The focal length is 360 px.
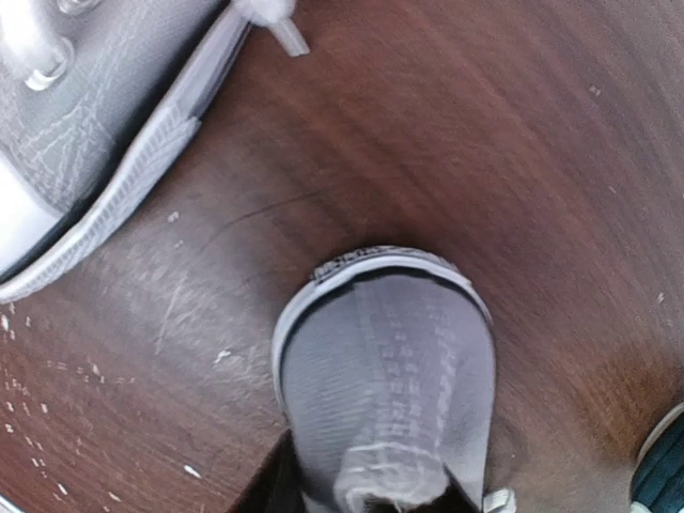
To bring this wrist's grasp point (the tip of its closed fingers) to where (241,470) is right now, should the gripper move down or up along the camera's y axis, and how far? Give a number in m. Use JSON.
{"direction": "down", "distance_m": 0.039}

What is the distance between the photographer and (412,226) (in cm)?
10.8

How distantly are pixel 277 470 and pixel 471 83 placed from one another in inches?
4.58

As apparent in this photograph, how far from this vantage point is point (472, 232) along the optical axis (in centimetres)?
11.1

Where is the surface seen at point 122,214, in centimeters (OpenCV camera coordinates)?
(-5.7, -1.0, 8.0)

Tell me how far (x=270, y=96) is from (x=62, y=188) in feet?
0.20

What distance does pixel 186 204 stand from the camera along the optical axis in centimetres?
10.0

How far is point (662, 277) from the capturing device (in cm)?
12.8

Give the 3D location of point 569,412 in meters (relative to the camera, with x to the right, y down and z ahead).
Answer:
(0.109, 0.078, 0.144)

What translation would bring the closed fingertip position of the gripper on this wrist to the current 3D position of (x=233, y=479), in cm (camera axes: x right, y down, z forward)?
(-5.2, 4.5, 4.2)

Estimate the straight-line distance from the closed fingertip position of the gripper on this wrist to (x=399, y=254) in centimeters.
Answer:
5.7

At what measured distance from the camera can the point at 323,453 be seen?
6.7 centimetres

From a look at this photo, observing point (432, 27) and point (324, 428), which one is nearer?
point (324, 428)

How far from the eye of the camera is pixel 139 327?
0.358 ft

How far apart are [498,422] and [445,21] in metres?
0.16

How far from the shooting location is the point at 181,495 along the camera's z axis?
0.14 meters

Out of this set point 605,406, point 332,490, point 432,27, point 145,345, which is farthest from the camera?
point 605,406

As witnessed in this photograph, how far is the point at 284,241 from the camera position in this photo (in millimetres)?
106

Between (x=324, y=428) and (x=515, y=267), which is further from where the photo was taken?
(x=515, y=267)

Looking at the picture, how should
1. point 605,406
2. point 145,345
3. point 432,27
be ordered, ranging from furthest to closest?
point 605,406
point 145,345
point 432,27

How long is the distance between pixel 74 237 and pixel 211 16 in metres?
0.06

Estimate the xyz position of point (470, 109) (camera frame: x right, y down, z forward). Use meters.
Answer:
(0.037, -0.044, 0.100)

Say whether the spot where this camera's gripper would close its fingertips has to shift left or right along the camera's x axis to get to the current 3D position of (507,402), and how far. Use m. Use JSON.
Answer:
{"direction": "right", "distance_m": 0.066}

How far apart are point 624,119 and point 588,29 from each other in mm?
37

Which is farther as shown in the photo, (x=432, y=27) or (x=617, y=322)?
(x=617, y=322)

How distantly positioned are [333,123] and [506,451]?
16.2 cm

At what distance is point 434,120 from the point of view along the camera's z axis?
10.0 cm
